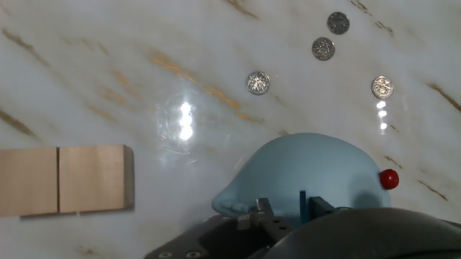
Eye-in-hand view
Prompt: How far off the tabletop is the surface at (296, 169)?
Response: about 10.3 cm

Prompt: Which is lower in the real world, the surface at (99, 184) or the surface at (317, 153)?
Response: the surface at (99, 184)

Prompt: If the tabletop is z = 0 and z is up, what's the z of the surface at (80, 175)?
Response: about 4.9 cm

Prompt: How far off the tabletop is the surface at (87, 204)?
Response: about 4.9 cm

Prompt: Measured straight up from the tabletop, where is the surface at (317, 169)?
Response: about 10.9 cm

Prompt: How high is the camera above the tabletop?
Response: about 31.7 cm

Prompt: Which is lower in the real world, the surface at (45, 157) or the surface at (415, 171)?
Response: the surface at (415, 171)

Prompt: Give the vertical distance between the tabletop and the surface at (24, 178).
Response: about 5.0 cm

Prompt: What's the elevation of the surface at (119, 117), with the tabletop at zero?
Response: about 0.0 cm

